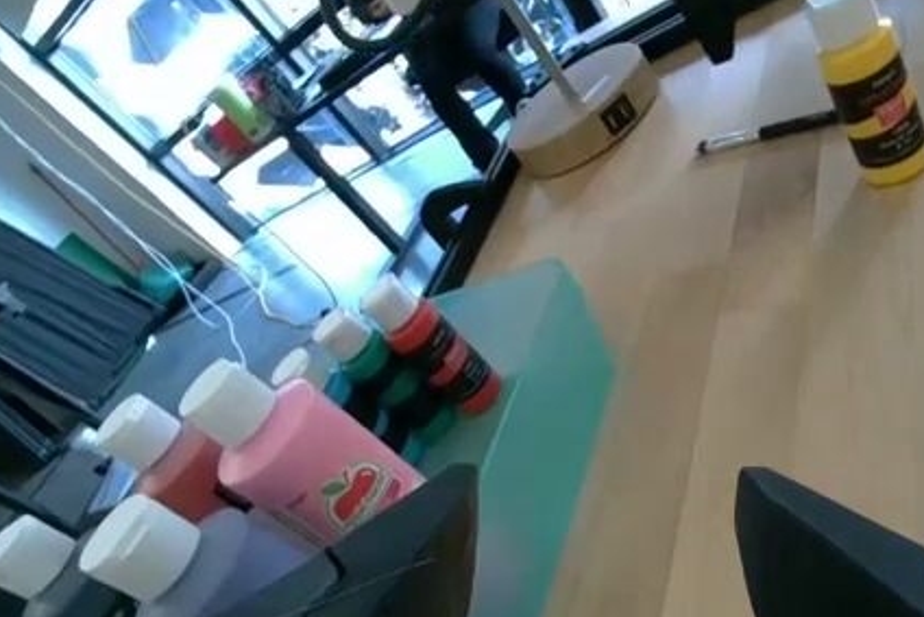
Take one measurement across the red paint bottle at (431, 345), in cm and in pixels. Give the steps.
Actual size ≈ 10.2 cm
Edge pixels: (374, 288), (491, 405)
Size in pixels = sqrt((491 - 374)^2 + (405 - 288)^2) = 165 px
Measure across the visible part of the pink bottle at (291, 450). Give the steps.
Actual size ≈ 4.6 cm
Edge pixels: (250, 501), (330, 403)
Size in pixels = sqrt((330 - 250)^2 + (501 - 403)^2) = 127 px
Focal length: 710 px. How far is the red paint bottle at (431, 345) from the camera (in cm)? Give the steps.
Distance = focal length * actual size / size in pixels = 710 * 10.2 / 165 = 43.9 cm
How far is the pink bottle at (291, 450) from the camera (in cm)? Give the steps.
Distance = focal length * actual size / size in pixels = 710 * 4.6 / 127 = 25.7 cm
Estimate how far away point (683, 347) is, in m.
0.372
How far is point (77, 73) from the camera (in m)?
3.906
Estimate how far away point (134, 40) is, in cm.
382.3
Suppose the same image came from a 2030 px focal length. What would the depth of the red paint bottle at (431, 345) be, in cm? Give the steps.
Distance = focal length * actual size / size in pixels = 2030 * 10.2 / 165 = 125.5 cm
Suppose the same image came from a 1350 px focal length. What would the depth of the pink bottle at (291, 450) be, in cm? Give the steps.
Distance = focal length * actual size / size in pixels = 1350 * 4.6 / 127 = 48.9 cm
